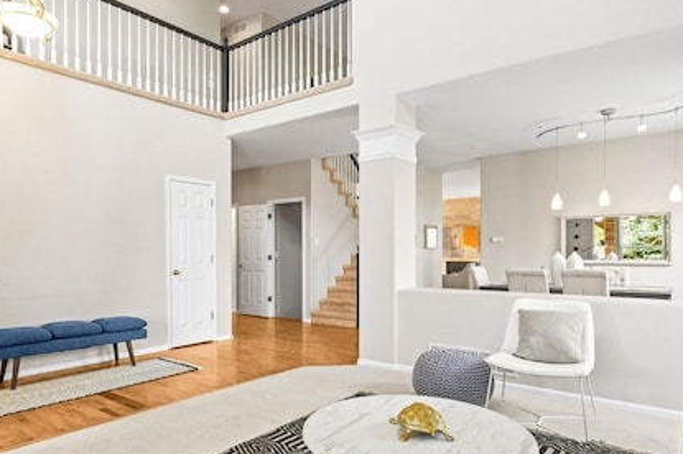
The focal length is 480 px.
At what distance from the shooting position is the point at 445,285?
8087 mm

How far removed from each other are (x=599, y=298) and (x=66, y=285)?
5013 millimetres

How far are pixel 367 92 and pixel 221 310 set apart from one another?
11.2 feet

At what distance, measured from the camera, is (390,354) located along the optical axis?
489cm

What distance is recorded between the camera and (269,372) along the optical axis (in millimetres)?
4725

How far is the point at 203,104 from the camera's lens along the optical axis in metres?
6.40

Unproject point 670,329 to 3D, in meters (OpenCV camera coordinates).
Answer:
(2.43, 0.77, 3.63)

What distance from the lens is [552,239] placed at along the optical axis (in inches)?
301

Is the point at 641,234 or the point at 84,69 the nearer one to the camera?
the point at 84,69

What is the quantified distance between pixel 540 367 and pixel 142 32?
575 cm

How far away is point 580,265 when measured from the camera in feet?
18.6

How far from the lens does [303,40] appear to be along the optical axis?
635cm

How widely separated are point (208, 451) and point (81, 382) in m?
2.18

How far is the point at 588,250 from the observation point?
24.1 ft

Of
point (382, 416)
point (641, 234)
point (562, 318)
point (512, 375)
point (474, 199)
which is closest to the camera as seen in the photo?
point (382, 416)

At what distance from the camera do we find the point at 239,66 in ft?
22.1

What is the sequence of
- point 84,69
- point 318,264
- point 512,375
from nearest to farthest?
point 512,375 → point 84,69 → point 318,264

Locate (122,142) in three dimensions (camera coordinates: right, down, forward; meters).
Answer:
(-2.49, -0.95, 5.36)

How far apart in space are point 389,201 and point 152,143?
2.92m

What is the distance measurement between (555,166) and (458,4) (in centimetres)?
402

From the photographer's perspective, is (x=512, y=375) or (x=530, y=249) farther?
(x=530, y=249)

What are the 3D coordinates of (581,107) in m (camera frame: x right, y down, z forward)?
(2.68, -1.33, 5.56)

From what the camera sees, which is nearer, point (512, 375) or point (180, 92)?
point (512, 375)
